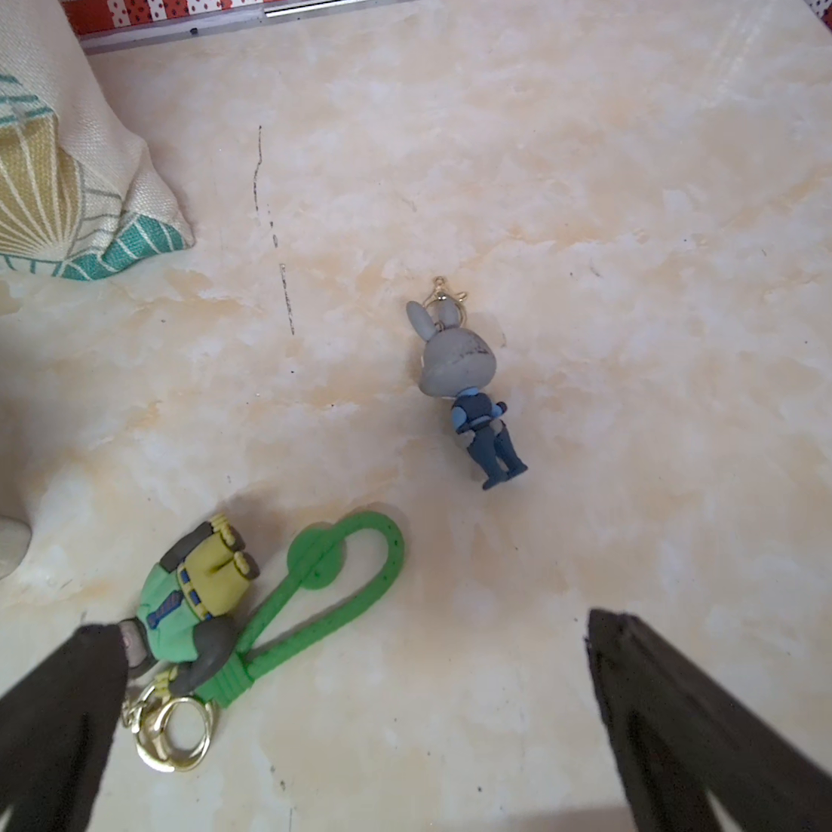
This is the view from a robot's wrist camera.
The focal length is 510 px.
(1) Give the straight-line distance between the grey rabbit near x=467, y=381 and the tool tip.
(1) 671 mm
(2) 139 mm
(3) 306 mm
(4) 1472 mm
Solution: 2
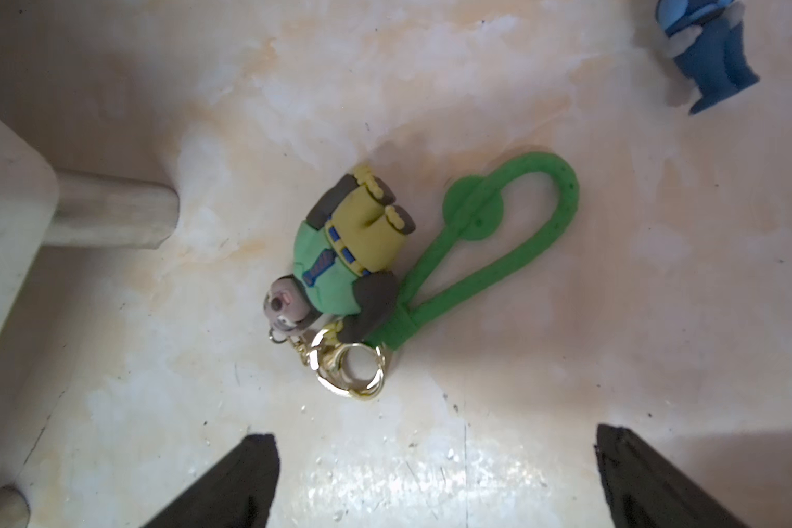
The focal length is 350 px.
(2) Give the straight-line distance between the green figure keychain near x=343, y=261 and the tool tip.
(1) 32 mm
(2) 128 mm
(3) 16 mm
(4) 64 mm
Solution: 4
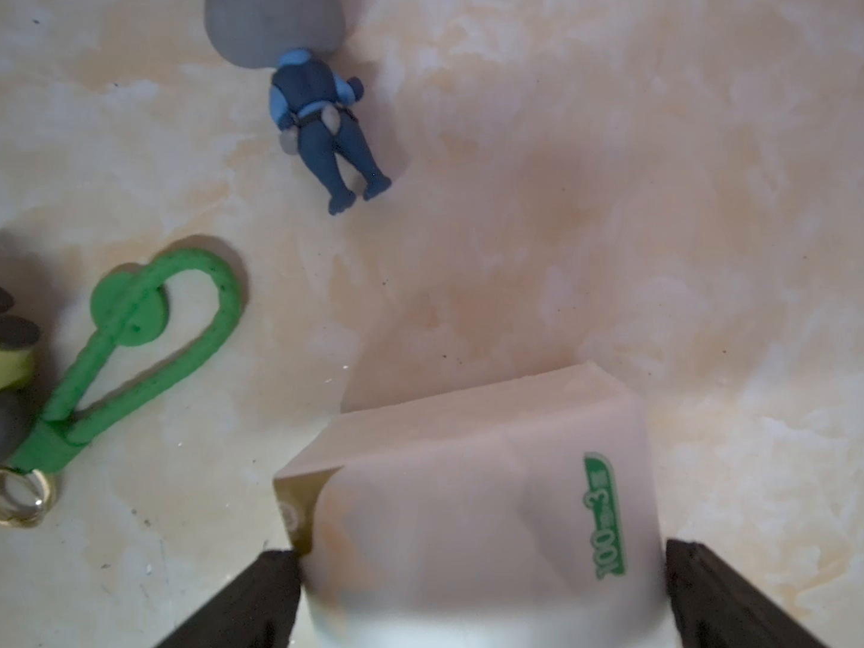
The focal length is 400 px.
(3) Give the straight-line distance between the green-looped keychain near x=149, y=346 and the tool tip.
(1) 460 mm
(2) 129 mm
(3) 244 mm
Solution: 2
